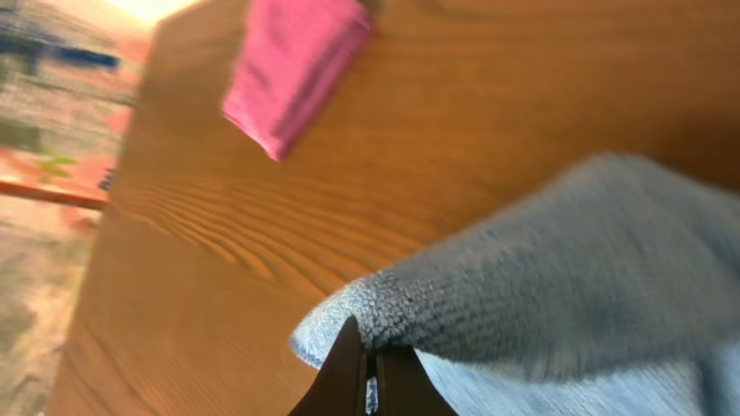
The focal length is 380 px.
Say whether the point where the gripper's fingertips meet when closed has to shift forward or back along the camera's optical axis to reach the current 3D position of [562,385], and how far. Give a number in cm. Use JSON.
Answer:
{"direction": "forward", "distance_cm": 7.6}

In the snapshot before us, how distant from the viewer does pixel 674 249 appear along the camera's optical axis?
0.515 ft

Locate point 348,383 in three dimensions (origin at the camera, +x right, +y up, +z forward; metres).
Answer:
(-0.003, -0.031, 0.065)

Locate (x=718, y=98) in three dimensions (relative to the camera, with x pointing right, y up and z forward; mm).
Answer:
(157, 48, 166)

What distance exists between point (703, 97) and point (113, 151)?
3.330 ft

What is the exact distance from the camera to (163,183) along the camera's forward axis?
519 mm

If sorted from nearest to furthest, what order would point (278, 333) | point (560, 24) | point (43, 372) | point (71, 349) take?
point (560, 24) < point (278, 333) < point (71, 349) < point (43, 372)

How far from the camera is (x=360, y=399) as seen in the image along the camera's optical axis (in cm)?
6.1

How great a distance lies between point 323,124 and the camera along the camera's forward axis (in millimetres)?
330

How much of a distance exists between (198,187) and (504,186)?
14.39 inches

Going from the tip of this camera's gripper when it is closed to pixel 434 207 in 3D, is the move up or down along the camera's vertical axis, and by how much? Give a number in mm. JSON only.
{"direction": "up", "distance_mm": 34}

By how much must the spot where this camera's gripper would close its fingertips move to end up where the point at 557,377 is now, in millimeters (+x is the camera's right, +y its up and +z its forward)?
(88, -44, 76)

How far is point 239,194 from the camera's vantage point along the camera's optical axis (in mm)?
390

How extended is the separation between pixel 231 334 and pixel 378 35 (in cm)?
29.9

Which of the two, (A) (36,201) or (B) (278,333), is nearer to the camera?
(B) (278,333)

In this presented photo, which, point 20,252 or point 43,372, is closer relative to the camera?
point 20,252

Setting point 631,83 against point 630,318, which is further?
point 631,83

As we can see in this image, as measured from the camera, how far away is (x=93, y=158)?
2.748 ft

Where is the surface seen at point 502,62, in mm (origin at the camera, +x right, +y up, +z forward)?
(85, 90, 235)

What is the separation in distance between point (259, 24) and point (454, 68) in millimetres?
208

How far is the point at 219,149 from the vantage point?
0.438 meters

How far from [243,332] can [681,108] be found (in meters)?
0.349

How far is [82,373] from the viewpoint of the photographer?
56.7 cm

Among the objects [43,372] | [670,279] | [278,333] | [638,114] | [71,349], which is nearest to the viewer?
[670,279]

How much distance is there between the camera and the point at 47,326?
0.831 metres

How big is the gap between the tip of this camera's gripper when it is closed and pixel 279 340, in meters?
0.240

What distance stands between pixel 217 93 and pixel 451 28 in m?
0.321
